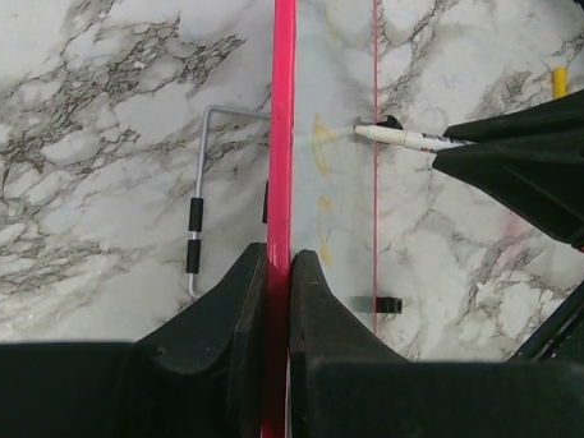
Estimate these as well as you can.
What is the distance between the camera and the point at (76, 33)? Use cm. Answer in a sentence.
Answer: The camera sees the point at (76, 33) at a depth of 37.8 centimetres.
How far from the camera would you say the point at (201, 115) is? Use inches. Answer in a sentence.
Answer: Measured from the camera, the point at (201, 115) is 15.8 inches away.
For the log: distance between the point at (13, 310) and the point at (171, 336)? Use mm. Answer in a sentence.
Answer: A string stretched from the point at (13, 310) to the point at (171, 336) would measure 320 millimetres.
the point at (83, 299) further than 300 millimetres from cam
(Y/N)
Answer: Y
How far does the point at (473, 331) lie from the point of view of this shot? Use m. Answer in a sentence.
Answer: From the viewpoint of this photo, the point at (473, 331) is 0.463 metres away.
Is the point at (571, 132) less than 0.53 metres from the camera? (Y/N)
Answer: Y
